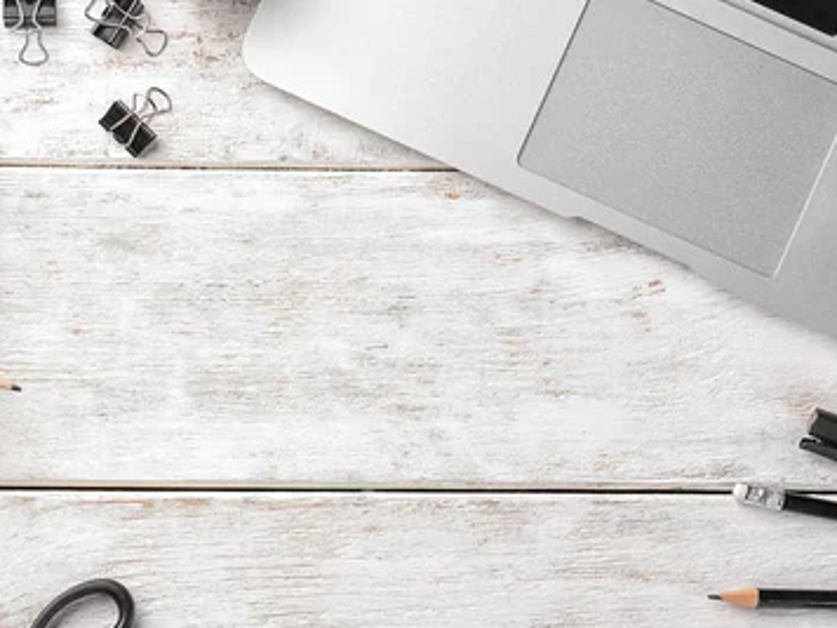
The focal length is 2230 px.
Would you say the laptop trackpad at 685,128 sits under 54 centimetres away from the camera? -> no
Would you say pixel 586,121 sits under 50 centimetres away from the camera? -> no
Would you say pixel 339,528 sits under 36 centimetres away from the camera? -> no
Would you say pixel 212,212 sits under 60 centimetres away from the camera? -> no
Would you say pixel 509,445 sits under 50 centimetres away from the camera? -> no
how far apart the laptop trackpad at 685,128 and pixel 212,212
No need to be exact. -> 18 centimetres
